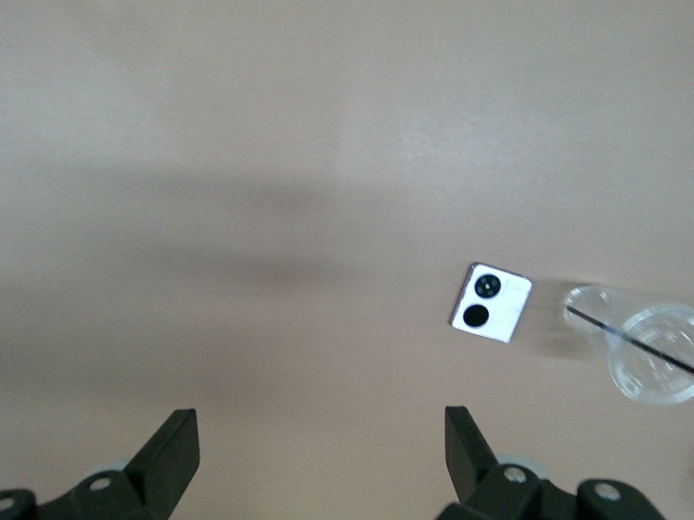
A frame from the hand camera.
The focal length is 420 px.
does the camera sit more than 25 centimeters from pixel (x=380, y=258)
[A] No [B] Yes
B

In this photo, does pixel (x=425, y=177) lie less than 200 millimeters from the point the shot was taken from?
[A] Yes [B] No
B

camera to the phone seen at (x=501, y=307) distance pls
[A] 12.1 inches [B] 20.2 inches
B

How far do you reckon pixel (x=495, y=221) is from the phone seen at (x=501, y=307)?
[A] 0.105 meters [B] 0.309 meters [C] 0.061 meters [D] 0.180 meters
A

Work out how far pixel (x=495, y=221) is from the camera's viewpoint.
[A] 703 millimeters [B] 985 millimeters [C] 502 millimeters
C

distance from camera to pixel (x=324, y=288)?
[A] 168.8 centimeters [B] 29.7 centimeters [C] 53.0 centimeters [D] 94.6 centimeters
C

